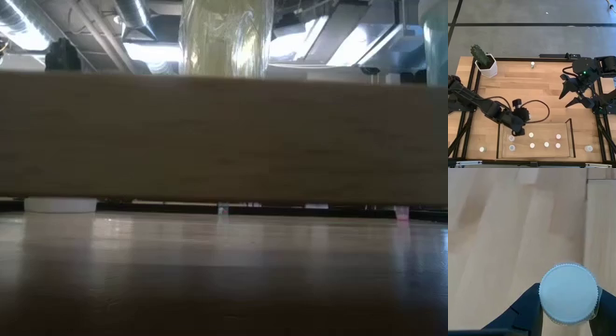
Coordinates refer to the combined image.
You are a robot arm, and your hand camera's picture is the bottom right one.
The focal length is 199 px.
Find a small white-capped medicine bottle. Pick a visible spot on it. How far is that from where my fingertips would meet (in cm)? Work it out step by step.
Where the fingertips would meet: at (566, 296), depth ≈ 11.0 cm
Small white-capped medicine bottle: at (569, 295), depth ≈ 9.0 cm
Ahead = object depth - fingertip depth = 9.0 - 11.0 = -2.0 cm
Right of the fingertips ≈ -0.1 cm
Down from the fingertips ≈ -0.4 cm
Total distance = √(ahead² + right² + down²) = √((-2.0)² + (-0.1)² + (-0.4)²) = 2.0 cm
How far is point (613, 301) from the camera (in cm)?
8.3
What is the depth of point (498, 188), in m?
0.42
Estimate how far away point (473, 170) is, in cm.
44.9
